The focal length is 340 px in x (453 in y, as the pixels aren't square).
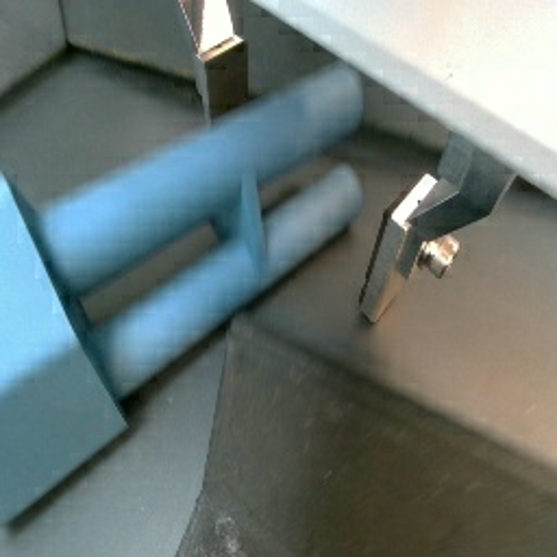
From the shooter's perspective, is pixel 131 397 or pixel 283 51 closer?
pixel 131 397

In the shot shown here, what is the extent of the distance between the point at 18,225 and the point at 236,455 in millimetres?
67

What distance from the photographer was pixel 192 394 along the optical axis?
0.119 metres

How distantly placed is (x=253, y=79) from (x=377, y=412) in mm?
162

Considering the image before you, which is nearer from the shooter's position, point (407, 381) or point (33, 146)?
point (407, 381)

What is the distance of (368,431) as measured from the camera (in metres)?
0.079

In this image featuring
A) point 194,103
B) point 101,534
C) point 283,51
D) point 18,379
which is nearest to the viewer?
point 18,379

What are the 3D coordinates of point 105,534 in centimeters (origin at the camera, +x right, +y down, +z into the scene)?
(-4.9, 5.6, 9.9)

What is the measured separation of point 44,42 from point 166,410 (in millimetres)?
221

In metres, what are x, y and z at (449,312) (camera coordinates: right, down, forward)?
(0.069, 0.009, 0.132)

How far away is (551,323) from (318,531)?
0.110m

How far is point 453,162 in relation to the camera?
0.097m

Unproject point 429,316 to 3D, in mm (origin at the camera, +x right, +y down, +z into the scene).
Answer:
(61, 10, 132)

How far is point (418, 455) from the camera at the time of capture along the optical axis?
2.99 inches

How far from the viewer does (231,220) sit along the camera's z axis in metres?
0.119

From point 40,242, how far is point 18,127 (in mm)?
167

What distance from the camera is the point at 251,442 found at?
0.090m

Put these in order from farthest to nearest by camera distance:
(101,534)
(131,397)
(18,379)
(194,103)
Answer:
(194,103) > (131,397) > (101,534) > (18,379)

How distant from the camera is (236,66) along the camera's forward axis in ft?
0.448

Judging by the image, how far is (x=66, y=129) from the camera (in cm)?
20.0

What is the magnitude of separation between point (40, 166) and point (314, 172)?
148mm

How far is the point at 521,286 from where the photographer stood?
138 millimetres

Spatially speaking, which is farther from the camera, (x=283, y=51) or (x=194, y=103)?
(x=194, y=103)
